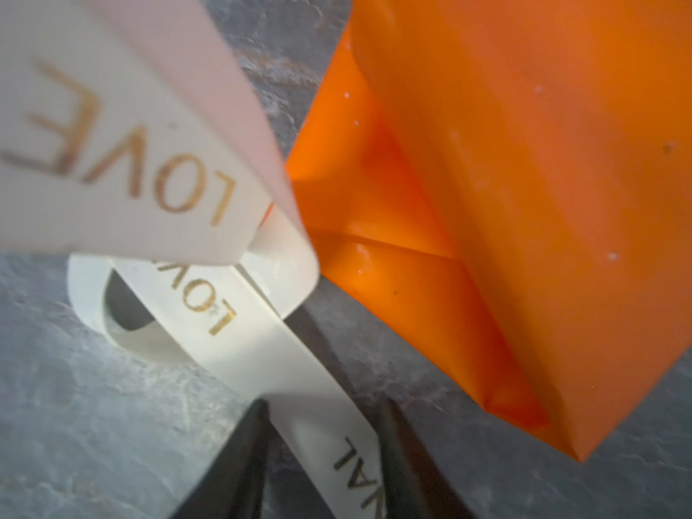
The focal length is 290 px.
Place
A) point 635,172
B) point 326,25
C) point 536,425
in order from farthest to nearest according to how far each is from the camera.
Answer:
point 326,25 → point 536,425 → point 635,172

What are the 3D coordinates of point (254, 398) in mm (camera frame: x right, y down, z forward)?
(-29, 42, 92)

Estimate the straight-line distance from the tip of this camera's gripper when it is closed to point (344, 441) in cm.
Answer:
1.1

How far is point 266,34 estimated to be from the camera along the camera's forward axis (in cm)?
11.3

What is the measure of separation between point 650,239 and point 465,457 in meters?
0.08

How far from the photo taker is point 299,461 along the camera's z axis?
0.314 feet

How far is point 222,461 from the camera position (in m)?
0.07

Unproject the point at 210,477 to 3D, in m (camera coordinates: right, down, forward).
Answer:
(-0.030, 0.045, 0.063)

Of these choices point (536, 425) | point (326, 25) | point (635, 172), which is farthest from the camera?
point (326, 25)

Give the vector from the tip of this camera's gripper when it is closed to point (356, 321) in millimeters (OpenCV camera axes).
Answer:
(12, -27, 8)

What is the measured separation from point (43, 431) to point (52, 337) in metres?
0.03

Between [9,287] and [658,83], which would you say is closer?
[658,83]

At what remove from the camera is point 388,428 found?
0.264 feet

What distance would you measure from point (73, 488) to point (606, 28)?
18.9cm

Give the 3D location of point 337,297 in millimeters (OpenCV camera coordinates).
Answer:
(-3, 12, 103)

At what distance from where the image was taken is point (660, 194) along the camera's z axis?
68 millimetres

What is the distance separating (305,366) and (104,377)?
6.9 centimetres

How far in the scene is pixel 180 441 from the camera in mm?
94

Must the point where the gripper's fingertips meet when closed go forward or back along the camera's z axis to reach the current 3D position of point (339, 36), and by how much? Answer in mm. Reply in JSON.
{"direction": "forward", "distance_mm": 20}

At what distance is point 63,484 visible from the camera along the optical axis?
0.09 meters

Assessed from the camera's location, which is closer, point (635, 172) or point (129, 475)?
point (635, 172)

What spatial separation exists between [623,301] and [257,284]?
89 mm

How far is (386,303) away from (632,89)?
76 mm

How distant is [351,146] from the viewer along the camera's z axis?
0.09 m

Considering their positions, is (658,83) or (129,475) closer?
(658,83)

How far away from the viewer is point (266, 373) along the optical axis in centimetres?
9.1

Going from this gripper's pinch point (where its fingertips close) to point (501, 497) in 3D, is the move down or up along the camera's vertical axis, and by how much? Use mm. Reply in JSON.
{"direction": "down", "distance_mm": 24}
